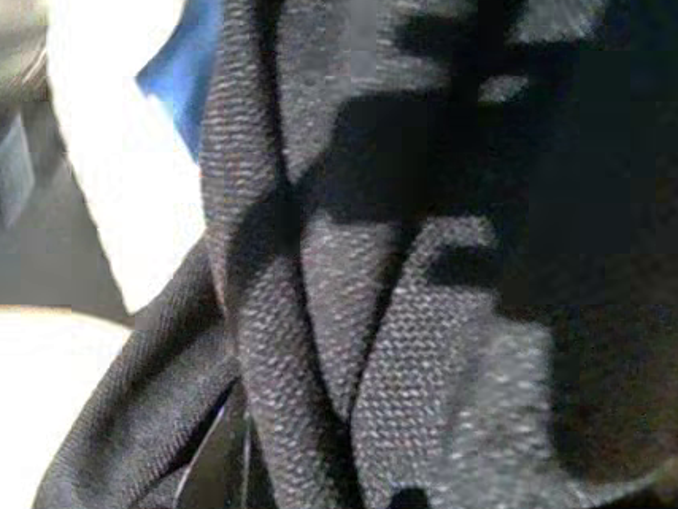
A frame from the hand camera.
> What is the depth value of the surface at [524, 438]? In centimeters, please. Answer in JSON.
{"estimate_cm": 6.8}
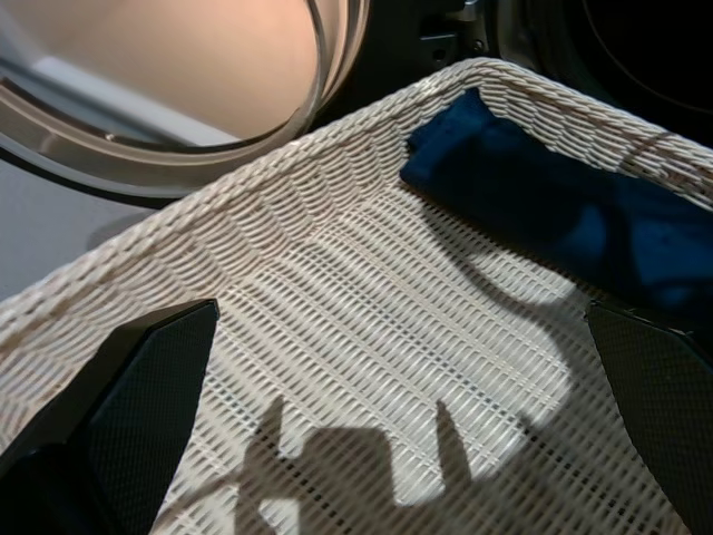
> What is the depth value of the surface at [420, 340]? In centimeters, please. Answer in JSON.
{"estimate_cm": 28.0}
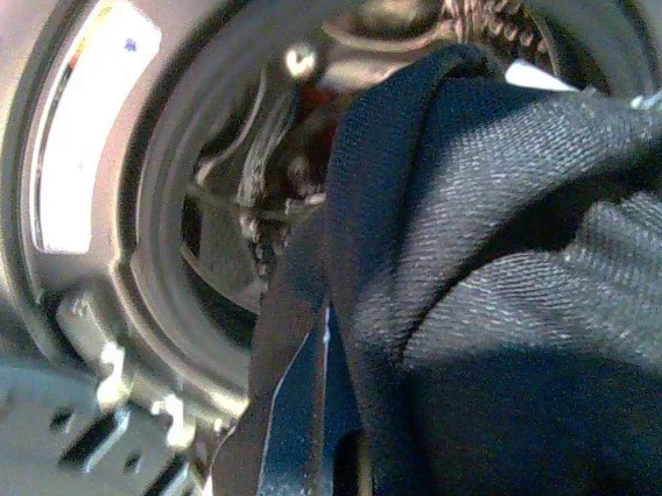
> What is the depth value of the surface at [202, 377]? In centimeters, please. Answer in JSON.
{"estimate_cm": 30.5}
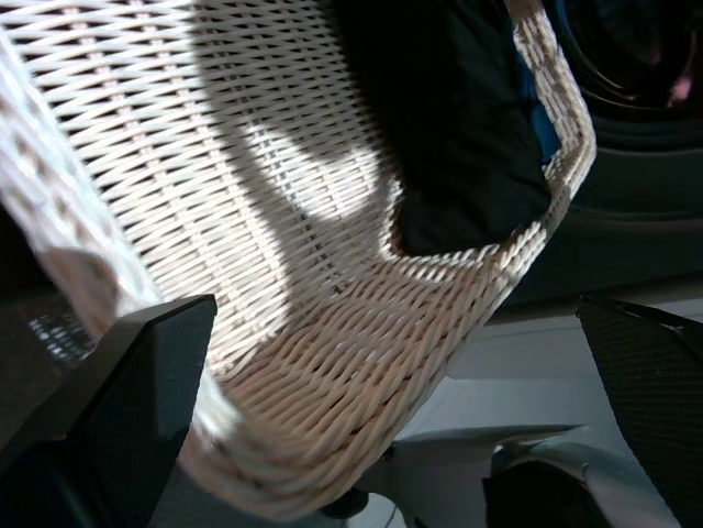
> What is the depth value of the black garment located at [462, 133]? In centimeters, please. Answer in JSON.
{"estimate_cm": 25.1}
